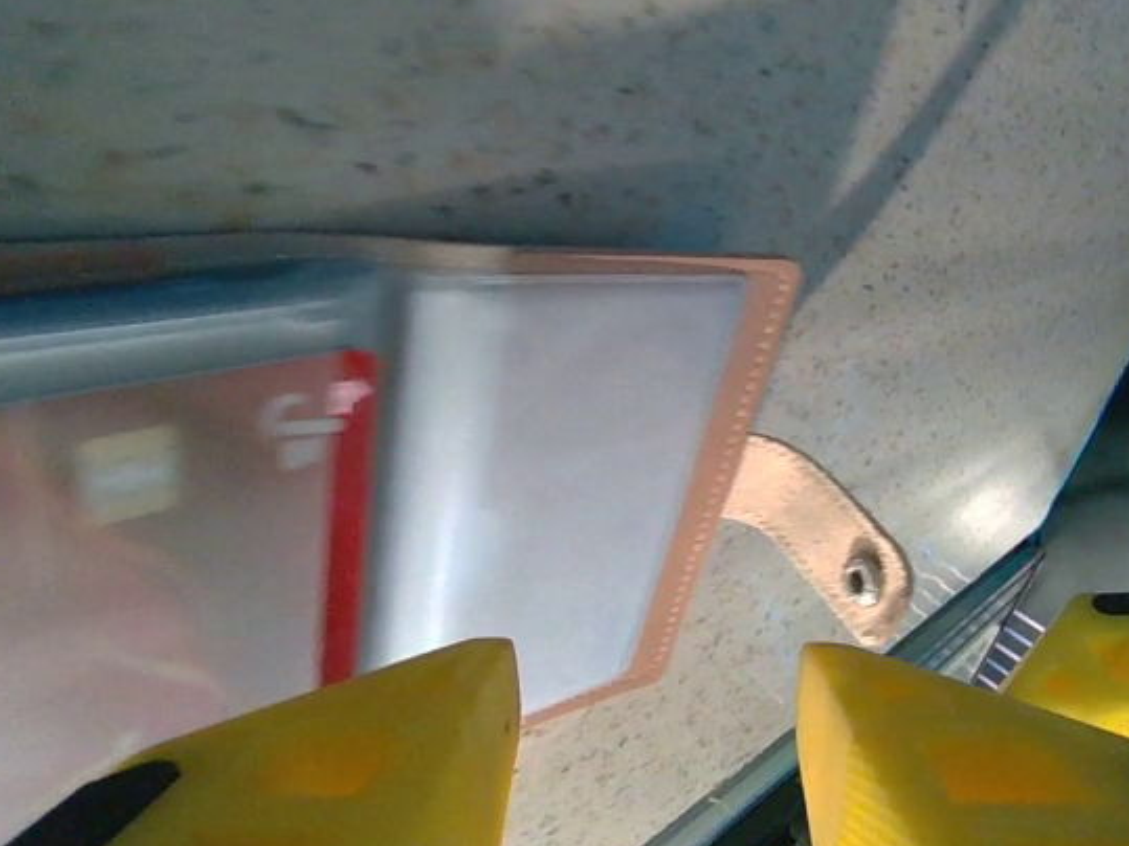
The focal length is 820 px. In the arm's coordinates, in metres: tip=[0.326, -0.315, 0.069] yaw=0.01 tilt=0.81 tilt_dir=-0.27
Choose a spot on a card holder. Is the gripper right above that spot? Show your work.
Card holder: at (564, 472)
Going straight down, the gripper lands at: (436, 484)
Error right in the image ≈ 0.023 m
Error up in the image ≈ -0.014 m
Image right, in the arm's axes = (cos(yaw), sin(yaw)) = (cos(0.01), sin(0.01)) = (1.000, 0.010)
Image up, in the arm's axes = (-sin(yaw), cos(yaw)) = (-0.010, 1.000)
Move = error right × image right + error up × image up = 0.023 × (1.000, 0.010) + (-0.014) × (-0.010, 1.000) = (0.023, -0.014) m
Target = tip + move = (0.326, -0.315) + (0.023, -0.014) = (0.349, -0.329) m
Length of the move = √(0.023² + (-0.014)²) = 0.027 m
Lined up (within 0.02 m)? 0.027 ≥ 0.02, so no
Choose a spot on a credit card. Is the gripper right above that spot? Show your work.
Credit card: at (166, 514)
Going straight down, the gripper lands at: (436, 484)
Error right in the image ≈ -0.032 m
Error up in the image ≈ 0.018 m (measured in the arm's xy plane; from this camera angle, the point appears below the landing spot)
Image right, in the arm's axes = (cos(yaw), sin(yaw)) = (cos(0.01), sin(0.01)) = (1.000, 0.010)
Image up, in the arm's axes = (-sin(yaw), cos(yaw)) = (-0.010, 1.000)
Move = error right × image right + error up × image up = -0.032 × (1.000, 0.010) + 0.018 × (-0.010, 1.000) = (-0.032, 0.018) m
Target = tip + move = (0.326, -0.315) + (-0.032, 0.018) = (0.294, -0.297) m
Length of the move = √((-0.032)² + 0.018²) = 0.037 m
Lined up (within 0.02 m)? 0.037 ≥ 0.02, so no
